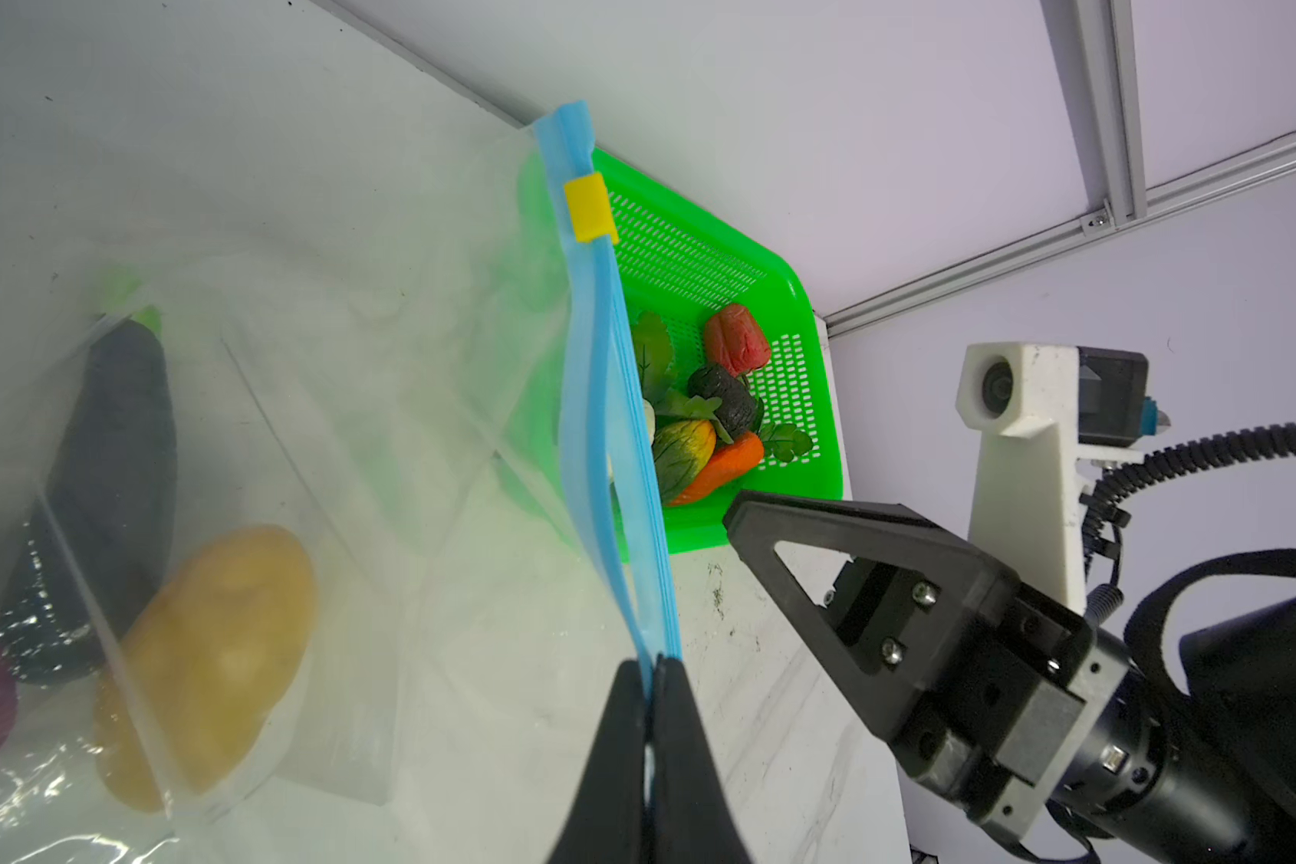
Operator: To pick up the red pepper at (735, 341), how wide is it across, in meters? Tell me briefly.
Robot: A grasp on the red pepper at (735, 341) requires a jaw opening of about 0.062m.
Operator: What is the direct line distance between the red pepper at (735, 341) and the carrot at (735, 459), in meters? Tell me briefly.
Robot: A string stretched from the red pepper at (735, 341) to the carrot at (735, 459) would measure 0.119m.
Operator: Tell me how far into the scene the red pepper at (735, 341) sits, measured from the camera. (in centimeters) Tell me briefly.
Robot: The depth of the red pepper at (735, 341) is 54.4cm.
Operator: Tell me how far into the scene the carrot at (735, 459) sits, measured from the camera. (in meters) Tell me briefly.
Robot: From the viewpoint of this photo, the carrot at (735, 459) is 0.502m away.
